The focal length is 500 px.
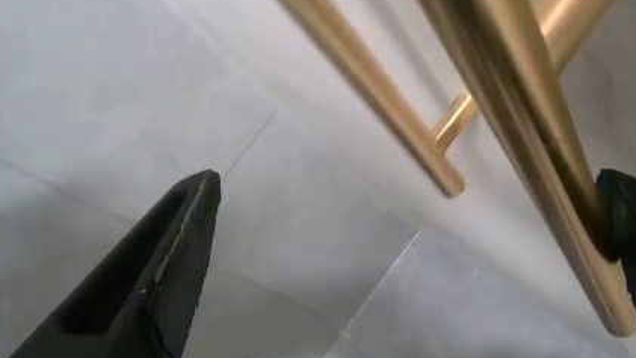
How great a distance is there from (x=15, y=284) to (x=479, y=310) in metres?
0.655

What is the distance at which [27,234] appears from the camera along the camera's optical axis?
1.945 feet

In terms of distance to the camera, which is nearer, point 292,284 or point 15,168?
point 15,168

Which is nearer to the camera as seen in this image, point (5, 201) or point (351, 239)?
point (5, 201)

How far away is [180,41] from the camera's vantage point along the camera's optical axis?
1.928 ft

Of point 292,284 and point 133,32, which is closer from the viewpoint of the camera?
point 133,32

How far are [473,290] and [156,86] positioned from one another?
58.2 cm

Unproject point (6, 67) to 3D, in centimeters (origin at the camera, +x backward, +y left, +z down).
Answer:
(-52.2, 30.0, -10.8)

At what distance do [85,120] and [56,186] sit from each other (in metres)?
0.083

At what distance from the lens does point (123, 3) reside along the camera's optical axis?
545 mm

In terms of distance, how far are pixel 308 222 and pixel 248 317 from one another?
0.186 metres

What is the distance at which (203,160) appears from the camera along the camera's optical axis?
2.173 feet

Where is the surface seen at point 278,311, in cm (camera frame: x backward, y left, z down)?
(-83.7, 6.3, 22.5)

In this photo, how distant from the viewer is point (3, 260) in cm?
59.1

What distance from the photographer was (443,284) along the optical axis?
0.857 metres

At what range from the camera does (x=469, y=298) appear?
815 millimetres

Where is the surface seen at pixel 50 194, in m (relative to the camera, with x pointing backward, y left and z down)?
(-0.588, 0.296, 0.018)

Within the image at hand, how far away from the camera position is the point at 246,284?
781 millimetres

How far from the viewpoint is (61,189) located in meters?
0.592

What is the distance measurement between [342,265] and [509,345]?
30.7 centimetres

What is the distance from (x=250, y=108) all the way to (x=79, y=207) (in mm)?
234
